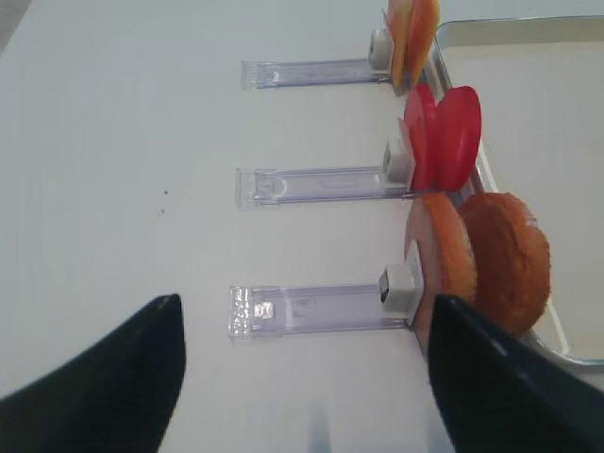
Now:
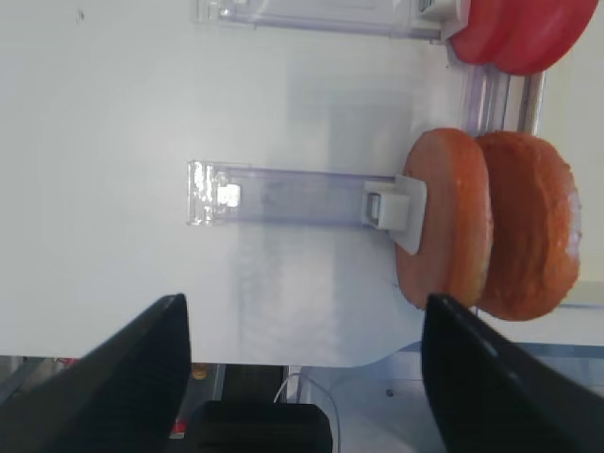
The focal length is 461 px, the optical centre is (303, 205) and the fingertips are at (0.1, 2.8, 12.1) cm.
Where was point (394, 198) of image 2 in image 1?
[397, 268]
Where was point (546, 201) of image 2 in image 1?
[511, 222]
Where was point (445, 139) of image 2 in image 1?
[424, 202]
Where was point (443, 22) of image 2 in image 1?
[405, 181]
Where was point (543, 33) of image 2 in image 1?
[458, 156]
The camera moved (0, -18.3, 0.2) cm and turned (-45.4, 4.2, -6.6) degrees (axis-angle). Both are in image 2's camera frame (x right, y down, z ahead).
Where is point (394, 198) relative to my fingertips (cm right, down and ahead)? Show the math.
Same point in image 1: (397, 268)
Lens distortion: small
Corrected for the turn = (397, 268) rotated by (45.4, -4.2, 6.6) degrees = (394, -135)
Disparity in y = -135 − 198 = -333 px
Pixels from centre = -135 − 205 = -340 px
Depth = (focal length × move down − pixels from centre × move ahead) / disparity = (461 × (-18.3) − (-340) × 0.2) / (-333) = (-8436.3 − (-68)) / (-333) = -8368.3 / (-333) = 25.1 cm
Right of the camera = (x − centre x) × depth / focal length = (394 − 303) × 25.1 / 461 = 5.0 cm
Down from the camera = (y − centre y) × depth / focal length = (198 − 205) × 25.1 / 461 = -0.4 cm
From the fingertips = (right, down, depth) − fingertips = (5.0, -0.4, 25.1) − (0.1, 2.8, 12.1) = (4.9, -3.2, 13.0) cm
Between the fingers? no
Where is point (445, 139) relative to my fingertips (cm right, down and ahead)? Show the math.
Same point in image 1: (424, 202)
Lens distortion: small
Corrected for the turn = (424, 202) rotated by (45.4, -4.2, 6.6) degrees = (455, -240)
Disparity in y = -240 − 139 = -379 px
Pixels from centre = -240 − 205 = -445 px
Depth = (focal length × move down − pixels from centre × move ahead) / disparity = (461 × (-18.3) − (-445) × 0.2) / (-379) = (-8436.3 − (-89)) / (-379) = -8347.3 / (-379) = 22.0 cm
Right of the camera = (x − centre x) × depth / focal length = (445 − 303) × 22.0 / 461 = 6.8 cm
Down from the camera = (y − centre y) × depth / focal length = (139 − 205) × 22.0 / 461 = -3.1 cm
From the fingertips = (right, down, depth) − fingertips = (6.8, -3.1, 22.0) − (0.1, 2.8, 12.1) = (6.7, -5.9, 9.9) cm
Between the fingers? no
